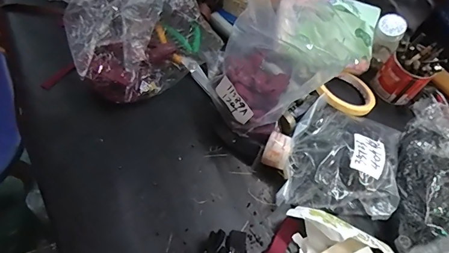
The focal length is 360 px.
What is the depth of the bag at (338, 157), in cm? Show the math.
Opposite edges: (275, 195), (399, 195)
Real size ≈ 15.6 cm
Size in the image = 399 - 275 = 124 px
Distance = focal length × real size / size in the image = 360 × 15.6 / 124 = 45.3 cm
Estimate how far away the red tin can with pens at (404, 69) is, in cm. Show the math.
Opposite edges: (379, 96), (436, 42)
Real size ≈ 11.7 cm
Size in the image = √((436 - 379)² + (96 - 42)²) = 79 px
Distance = focal length × real size / size in the image = 360 × 11.7 / 79 = 53.3 cm
